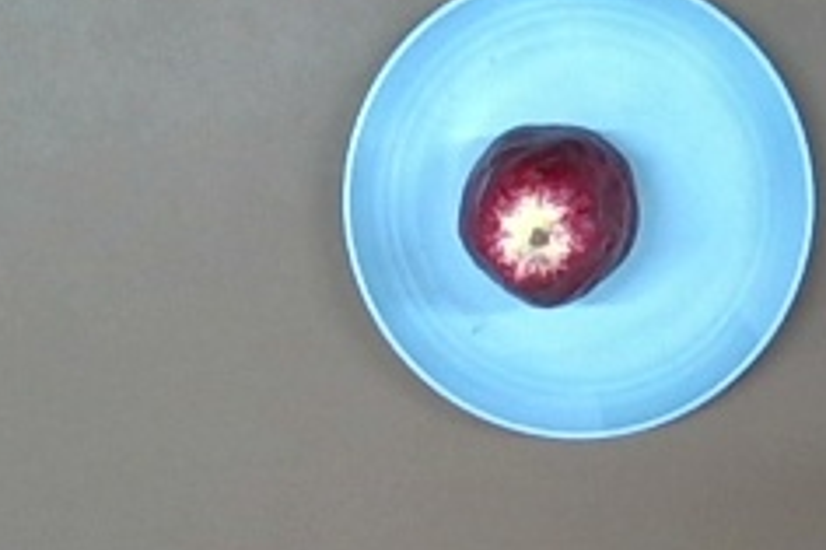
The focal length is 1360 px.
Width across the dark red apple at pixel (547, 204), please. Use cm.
6.8 cm

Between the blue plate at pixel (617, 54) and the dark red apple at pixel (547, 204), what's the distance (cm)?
9.9 cm

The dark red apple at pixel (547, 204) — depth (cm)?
51.9 cm

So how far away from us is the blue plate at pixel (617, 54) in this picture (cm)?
57.8 cm

